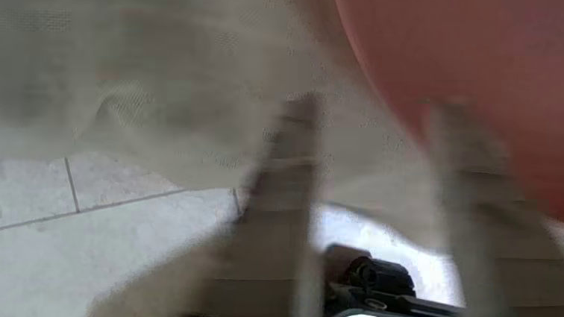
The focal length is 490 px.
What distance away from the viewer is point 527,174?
0.541 ft

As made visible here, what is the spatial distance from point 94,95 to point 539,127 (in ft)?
0.500

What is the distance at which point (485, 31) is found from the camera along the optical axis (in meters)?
0.162

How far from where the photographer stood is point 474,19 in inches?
6.32

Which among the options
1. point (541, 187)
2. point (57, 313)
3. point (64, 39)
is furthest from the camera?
point (57, 313)

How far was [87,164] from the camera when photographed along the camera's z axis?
606 mm

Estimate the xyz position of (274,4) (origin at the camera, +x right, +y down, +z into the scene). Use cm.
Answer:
(-0.2, -4.6, 14.5)

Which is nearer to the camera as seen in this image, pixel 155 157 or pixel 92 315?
pixel 155 157

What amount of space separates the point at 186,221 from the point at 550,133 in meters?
0.518

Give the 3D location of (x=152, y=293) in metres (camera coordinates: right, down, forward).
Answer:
(-0.159, 0.168, 0.635)

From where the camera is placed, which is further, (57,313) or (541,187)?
(57,313)

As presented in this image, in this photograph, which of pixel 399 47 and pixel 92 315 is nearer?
pixel 399 47

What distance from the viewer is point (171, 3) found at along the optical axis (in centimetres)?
14.1

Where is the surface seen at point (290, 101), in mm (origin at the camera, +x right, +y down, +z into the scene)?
(3, -18, 155)

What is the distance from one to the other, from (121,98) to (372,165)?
0.084 metres

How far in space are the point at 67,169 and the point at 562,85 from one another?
21.89 inches

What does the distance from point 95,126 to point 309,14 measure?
0.074 m

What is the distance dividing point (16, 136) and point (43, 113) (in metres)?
0.013

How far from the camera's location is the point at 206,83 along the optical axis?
0.498ft

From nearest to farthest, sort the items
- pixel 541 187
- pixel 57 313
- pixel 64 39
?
pixel 64 39
pixel 541 187
pixel 57 313

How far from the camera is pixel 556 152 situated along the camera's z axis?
0.169 metres

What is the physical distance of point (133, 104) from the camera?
15.3cm

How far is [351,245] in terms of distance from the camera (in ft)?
2.209
